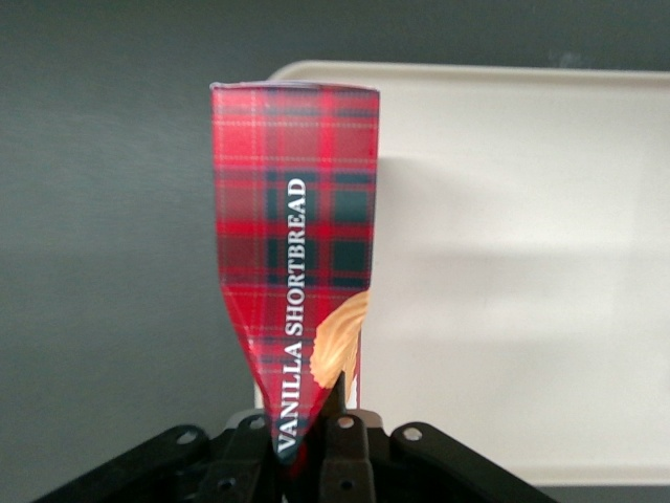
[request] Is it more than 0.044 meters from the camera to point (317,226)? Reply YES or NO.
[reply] YES
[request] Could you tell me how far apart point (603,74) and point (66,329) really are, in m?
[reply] Approximately 0.387 meters
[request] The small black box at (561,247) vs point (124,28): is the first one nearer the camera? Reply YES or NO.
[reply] No small black box in view
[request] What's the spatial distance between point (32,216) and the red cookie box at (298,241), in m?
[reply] Approximately 0.243 meters
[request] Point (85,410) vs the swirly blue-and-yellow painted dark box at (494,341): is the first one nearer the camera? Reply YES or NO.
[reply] Swirly blue-and-yellow painted dark box not found
